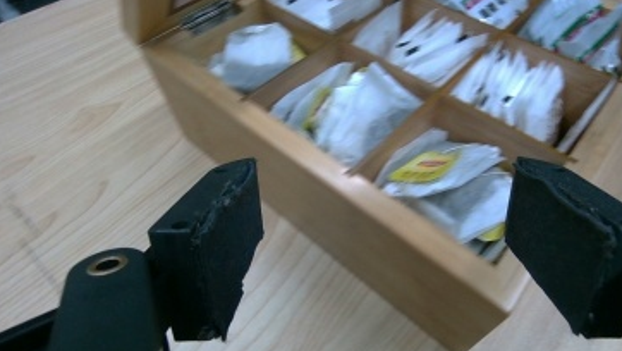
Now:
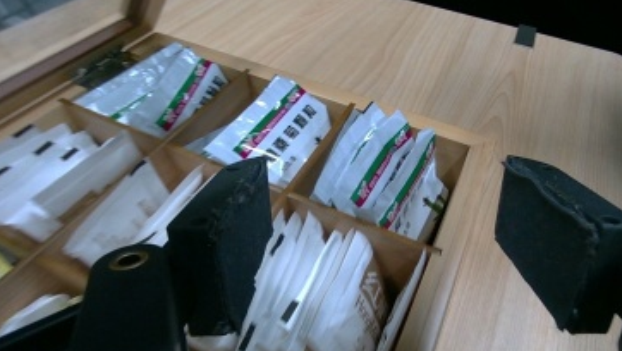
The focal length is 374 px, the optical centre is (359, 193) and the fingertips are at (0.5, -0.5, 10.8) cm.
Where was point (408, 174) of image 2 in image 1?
[601, 34]
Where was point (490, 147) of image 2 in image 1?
out of view
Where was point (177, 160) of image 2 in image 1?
[413, 7]
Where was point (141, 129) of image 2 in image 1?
out of view
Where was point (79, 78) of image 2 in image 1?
out of view
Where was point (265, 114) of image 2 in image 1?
out of view
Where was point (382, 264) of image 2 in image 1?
[567, 98]
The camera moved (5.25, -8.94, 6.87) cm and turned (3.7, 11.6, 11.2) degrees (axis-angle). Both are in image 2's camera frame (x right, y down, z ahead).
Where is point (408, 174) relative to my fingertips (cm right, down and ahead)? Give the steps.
Same point in image 1: (601, 34)
Lens distortion: small
With the camera's turn undone = (601, 34) rotated by (-3.7, -11.6, -11.2) degrees = (473, 43)
Disparity in y = 43 - 174 = -131 px
Pixels from centre = 43 - 193 = -150 px
Depth = (focal length × move down - pixels from centre × move ahead) / disparity = (374 × (-8.94) - (-150) × 6.87) / (-131) = (-3343.56 - (-1030.5)) / (-131) = -2313.06 / (-131) = 17.7 cm
Right of the camera = (x - centre x) × depth / focal length = (408 - 359) × 17.7 / 374 = 2.3 cm
Down from the camera = (y - centre y) × depth / focal length = (174 - 193) × 17.7 / 374 = -0.9 cm
Offset = (right, down, depth) - fingertips = (2.3, -0.9, 17.7) - (0.5, -0.5, 10.8) = (1.8, -0.4, 6.9) cm
Between the fingers? no
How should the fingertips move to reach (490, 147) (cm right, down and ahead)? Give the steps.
Same point in image 1: out of view, so can't triangulate
Depth by eye ≈ 19.2 cm
Right of the camera = (x - centre x) × depth / focal length = (490 - 359) × 19.2 / 374 = 6.7 cm
Down from the camera = (y - centre y) × depth / focal length = (147 - 193) × 19.2 / 374 = -2.4 cm
Offset = (right, down, depth) - fingertips = (6.7, -2.4, 19.2) - (0.5, -0.5, 10.8) = (6.2, -1.9, 8.4) cm
Between the fingers? no
